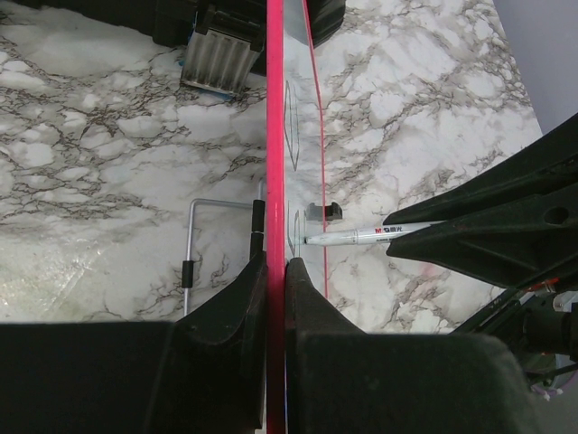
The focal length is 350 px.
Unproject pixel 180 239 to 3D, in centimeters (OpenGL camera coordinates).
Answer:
(-10.9, -1.7, -34.7)

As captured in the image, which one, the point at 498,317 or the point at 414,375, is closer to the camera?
the point at 414,375

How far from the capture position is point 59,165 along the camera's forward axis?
311 millimetres

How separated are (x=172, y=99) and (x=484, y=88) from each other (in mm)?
549

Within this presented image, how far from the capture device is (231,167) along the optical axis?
0.38 metres

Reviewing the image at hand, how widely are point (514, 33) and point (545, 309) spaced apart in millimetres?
535

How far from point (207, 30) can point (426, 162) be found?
360 mm

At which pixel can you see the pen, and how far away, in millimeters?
(361,237), 199 millimeters

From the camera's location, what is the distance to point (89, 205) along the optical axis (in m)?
0.32

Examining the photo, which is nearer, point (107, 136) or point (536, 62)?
point (107, 136)

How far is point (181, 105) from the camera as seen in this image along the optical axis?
37.0 centimetres

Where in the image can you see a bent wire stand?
(188, 273)

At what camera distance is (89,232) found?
0.31 m

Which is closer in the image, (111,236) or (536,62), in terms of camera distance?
(111,236)

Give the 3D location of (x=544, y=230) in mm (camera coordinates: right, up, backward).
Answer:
(118, -4, -163)

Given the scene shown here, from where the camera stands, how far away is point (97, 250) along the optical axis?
0.31 metres

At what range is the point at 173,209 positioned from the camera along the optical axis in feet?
1.15

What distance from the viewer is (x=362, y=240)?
19.9 cm

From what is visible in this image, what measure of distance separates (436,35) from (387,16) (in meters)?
0.11
